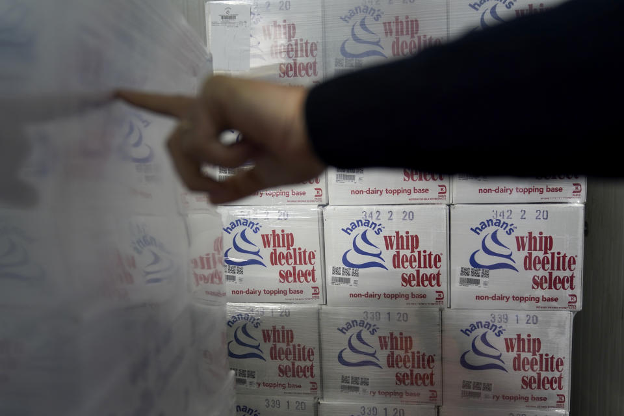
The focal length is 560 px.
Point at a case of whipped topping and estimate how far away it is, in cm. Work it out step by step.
Pixel: (516, 257)
Edges: (451, 257), (582, 255)
Apparent span = √((582 - 451)² + (257 - 255)²) = 131 px
True span ≈ 33.0 cm
Distance from the camera = focal length · true span / apparent span = 560 · 33.0 / 131 = 141.1 cm
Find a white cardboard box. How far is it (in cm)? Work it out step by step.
Pixel: (519, 189)
Edges: (454, 189), (586, 189)
Apparent span = 586 - 454 = 132 px
True span ≈ 33.0 cm
Distance from the camera = focal length · true span / apparent span = 560 · 33.0 / 132 = 140.0 cm
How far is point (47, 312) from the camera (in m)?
0.610
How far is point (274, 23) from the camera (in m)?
1.430
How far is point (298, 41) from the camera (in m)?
1.426
